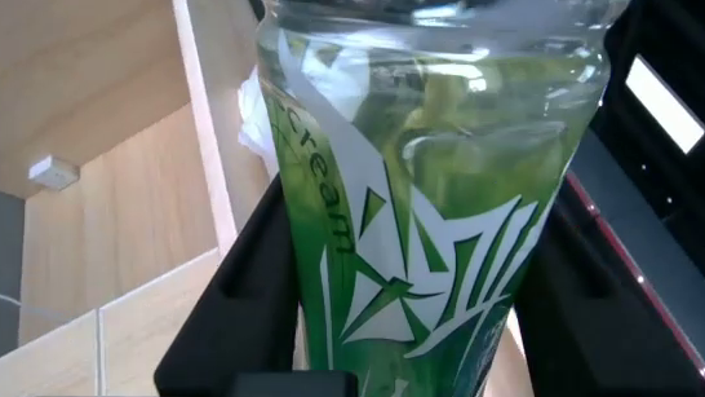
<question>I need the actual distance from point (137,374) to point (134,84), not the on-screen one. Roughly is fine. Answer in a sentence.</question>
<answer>It's about 102 cm.</answer>
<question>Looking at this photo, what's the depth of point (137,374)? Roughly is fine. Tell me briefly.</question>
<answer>33 cm or so.</answer>
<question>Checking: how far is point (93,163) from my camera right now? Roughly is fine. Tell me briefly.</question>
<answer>129 cm or so.</answer>
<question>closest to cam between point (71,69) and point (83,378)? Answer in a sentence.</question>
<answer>Point (83,378) is closest.</answer>
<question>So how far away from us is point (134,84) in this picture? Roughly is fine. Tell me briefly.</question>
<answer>114 cm.</answer>
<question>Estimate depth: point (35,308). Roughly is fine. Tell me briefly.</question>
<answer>Around 118 cm.</answer>
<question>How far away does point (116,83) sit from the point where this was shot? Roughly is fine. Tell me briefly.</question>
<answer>Looks like 112 cm.</answer>
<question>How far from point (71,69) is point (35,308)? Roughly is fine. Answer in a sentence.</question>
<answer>My estimate is 65 cm.</answer>
